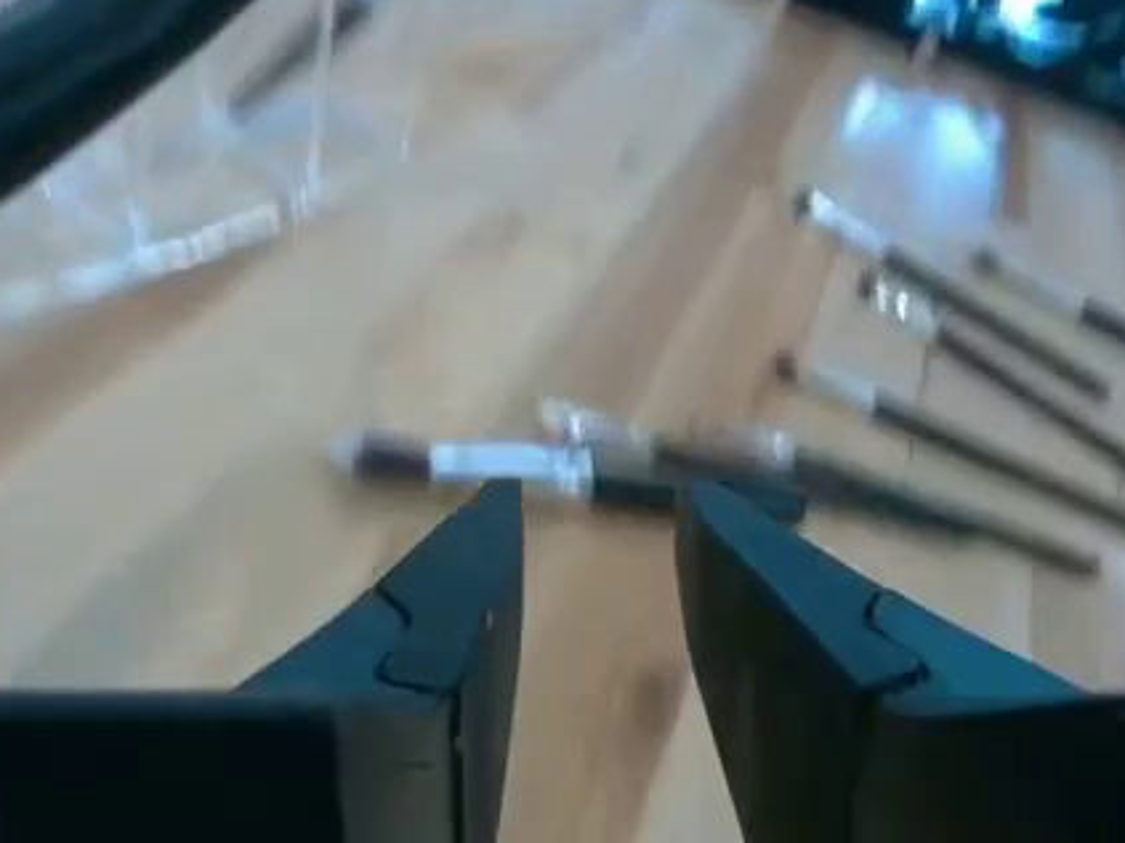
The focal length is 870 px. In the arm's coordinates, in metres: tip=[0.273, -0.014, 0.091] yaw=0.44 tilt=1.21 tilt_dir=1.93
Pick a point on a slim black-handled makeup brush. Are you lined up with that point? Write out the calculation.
Slim black-handled makeup brush: at (1067, 301)
Going straight down, the gripper lands at: (471, 840)
Gap right in the picture ≈ 0.266 m
Gap up in the picture ≈ 0.251 m
Picture right, in the arm's axes = (cos(yaw), sin(yaw)) = (cos(0.44), sin(0.44)) = (0.905, 0.426)
Picture up, in the arm's axes = (-sin(yaw), cos(yaw)) = (-0.426, 0.905)
Move = gap right × picture right + gap up × picture up = 0.266 × (0.905, 0.426) + 0.251 × (-0.426, 0.905) = (0.134, 0.340) m
New position = tip + move = (0.273, -0.014) + (0.134, 0.340) = (0.407, 0.326) m
Distance to move = √(0.134² + 0.340²) = 0.365 m
Lined up (within 0.02 m)? 0.365 ≥ 0.02, so no
